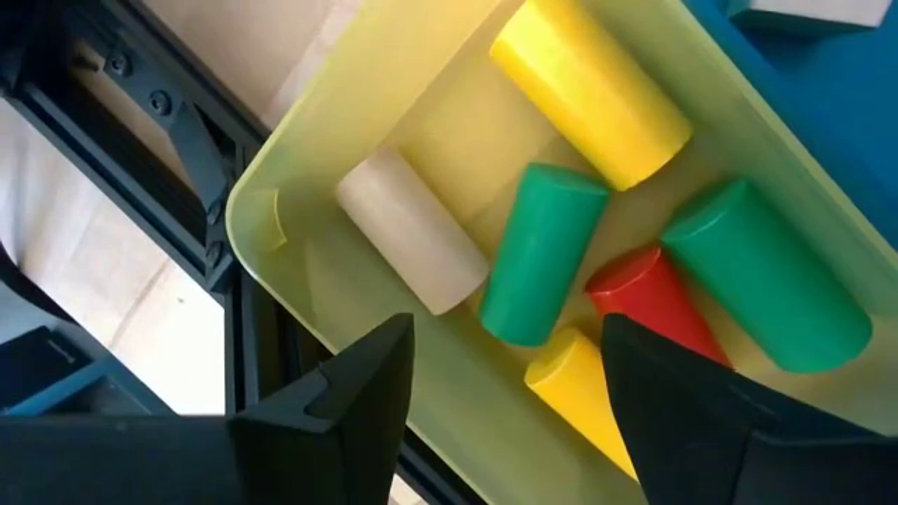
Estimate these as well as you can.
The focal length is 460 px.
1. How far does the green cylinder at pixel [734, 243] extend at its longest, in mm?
65 mm.
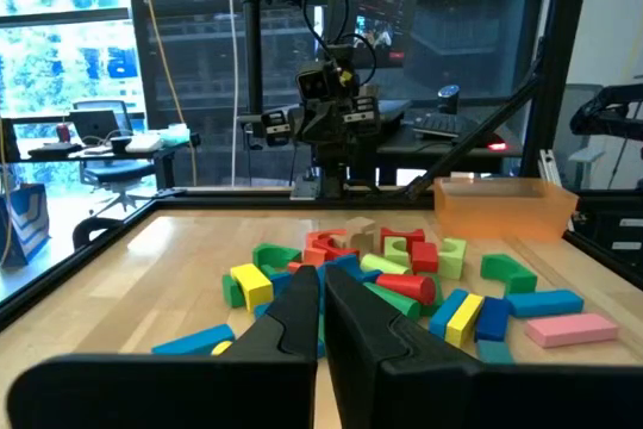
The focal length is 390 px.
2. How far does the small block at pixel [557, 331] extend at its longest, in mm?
80 mm.
